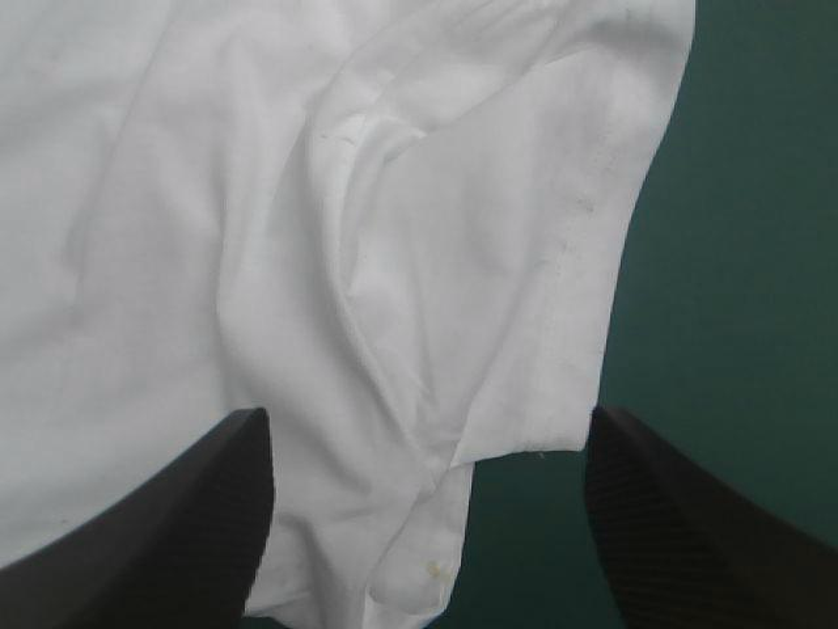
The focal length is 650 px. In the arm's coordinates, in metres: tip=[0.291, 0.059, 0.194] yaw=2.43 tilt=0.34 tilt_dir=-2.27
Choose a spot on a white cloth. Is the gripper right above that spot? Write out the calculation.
White cloth: at (338, 215)
Spot straight below the gripper: (421, 366)
Error right in the image ~ -0.029 m
Error up in the image ~ 0.052 m
Image right, in the arm's axes = (cos(yaw), sin(yaw)) = (cos(2.43), sin(2.43)) = (-0.757, 0.653)
Image up, in the arm's axes = (-sin(yaw), cos(yaw)) = (-0.653, -0.757)
Move = error right * image right + error up * image up = -0.029 * (-0.757, 0.653) + 0.052 * (-0.653, -0.757) = (-0.012, -0.058) m
Target = tip + move = (0.291, 0.059) + (-0.012, -0.058) = (0.279, 0.001) m
Distance to move = sqrt((-0.012)**2 + (-0.058)**2) = 0.059 m
Lined up (within 0.02 m)? 0.059 >= 0.02, so no
